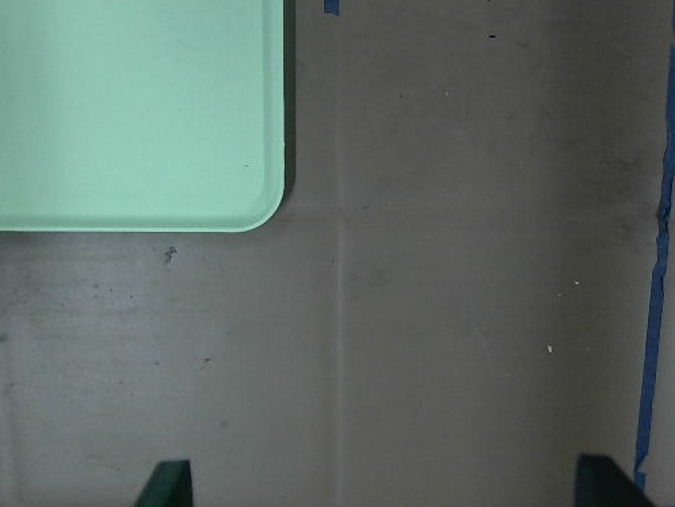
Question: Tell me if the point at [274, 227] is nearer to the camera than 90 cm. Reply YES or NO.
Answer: YES

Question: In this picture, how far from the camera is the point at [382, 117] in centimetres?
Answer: approx. 43.4 cm

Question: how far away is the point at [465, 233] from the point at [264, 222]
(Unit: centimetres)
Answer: approx. 14.4 cm

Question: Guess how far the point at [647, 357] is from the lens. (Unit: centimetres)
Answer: approx. 47.4 cm

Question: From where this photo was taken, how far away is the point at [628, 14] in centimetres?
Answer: approx. 42.5 cm

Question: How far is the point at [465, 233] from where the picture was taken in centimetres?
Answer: approx. 45.2 cm

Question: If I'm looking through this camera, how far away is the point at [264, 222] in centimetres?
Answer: approx. 44.6 cm

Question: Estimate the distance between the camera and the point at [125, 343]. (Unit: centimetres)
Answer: approx. 46.0 cm

